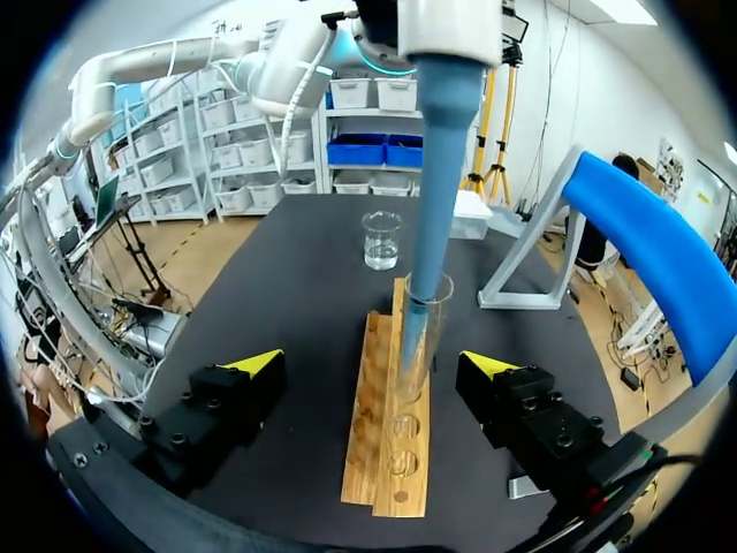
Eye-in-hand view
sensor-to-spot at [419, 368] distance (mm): 131
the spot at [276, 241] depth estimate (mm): 493
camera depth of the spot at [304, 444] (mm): 202
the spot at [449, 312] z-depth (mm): 348
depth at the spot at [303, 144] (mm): 1645
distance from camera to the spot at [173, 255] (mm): 1722
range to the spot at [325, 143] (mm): 1613
